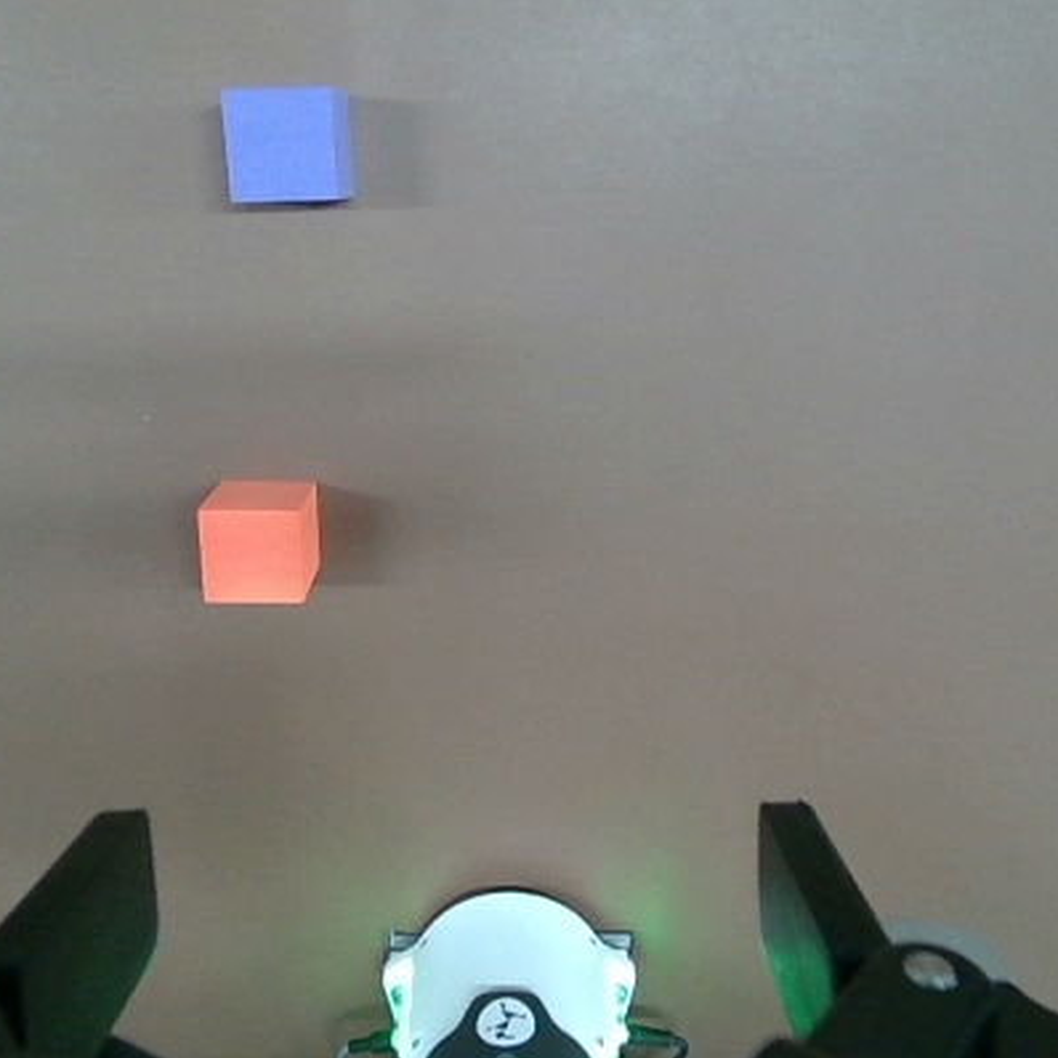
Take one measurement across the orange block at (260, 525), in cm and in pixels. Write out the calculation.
Real size: about 8.0 cm
Endpoints: (260, 479), (260, 604)
Size in pixels = 604 - 479 = 125 px
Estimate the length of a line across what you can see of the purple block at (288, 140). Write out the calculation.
Real size: about 6.3 cm
Endpoints: (286, 85), (291, 205)
Size in pixels = sqrt((291 - 286)^2 + (205 - 85)^2) = 120 px
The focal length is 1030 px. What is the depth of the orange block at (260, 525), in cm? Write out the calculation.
Depth = focal length * real size / size in pixels = 1030 * 8.0 / 125 = 65.9 cm
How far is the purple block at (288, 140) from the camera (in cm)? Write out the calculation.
Depth = focal length * real size / size in pixels = 1030 * 6.3 / 120 = 54.1 cm
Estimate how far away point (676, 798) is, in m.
0.734
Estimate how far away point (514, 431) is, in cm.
66.1
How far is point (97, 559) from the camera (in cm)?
68.6
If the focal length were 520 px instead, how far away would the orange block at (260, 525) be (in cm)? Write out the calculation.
Depth = focal length * real size / size in pixels = 520 * 8.0 / 125 = 33.3 cm
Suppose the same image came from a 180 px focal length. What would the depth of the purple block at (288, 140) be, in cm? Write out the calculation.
Depth = focal length * real size / size in pixels = 180 * 6.3 / 120 = 9.4 cm
